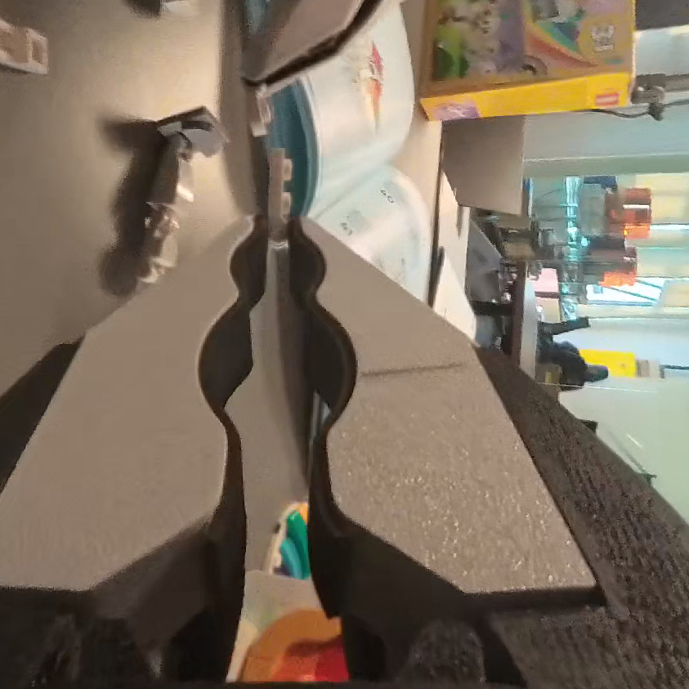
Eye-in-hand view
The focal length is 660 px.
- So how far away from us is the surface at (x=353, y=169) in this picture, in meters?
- About 0.306 m.
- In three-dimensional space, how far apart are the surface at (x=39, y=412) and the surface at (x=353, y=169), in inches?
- About 9.7 in, straight-line.
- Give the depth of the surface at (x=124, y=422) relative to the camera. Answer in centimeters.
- Maybe 8.2 cm.
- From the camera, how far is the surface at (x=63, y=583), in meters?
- Its depth is about 0.065 m.
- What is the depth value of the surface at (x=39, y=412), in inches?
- Its depth is about 3.3 in.
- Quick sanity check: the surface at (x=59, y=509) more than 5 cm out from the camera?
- Yes.
